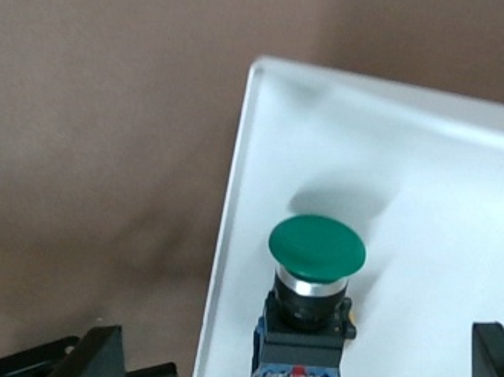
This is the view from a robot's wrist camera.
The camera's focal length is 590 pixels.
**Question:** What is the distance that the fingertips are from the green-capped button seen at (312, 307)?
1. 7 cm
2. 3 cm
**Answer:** 1.

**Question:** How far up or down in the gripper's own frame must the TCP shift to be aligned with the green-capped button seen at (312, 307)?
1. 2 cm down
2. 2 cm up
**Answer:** 1.

